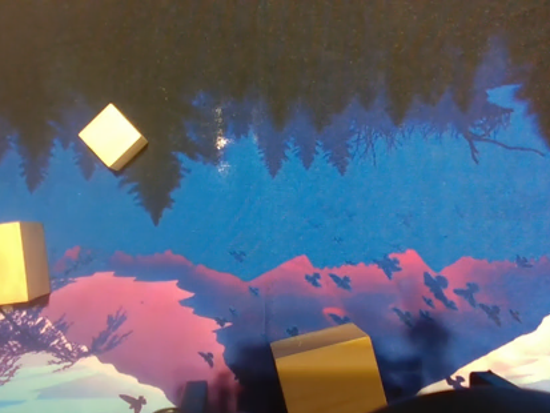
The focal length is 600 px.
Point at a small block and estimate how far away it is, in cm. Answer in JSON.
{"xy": [109, 135], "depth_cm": 39.5}
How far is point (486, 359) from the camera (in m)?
0.42
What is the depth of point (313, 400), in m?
0.37
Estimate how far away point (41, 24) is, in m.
0.42
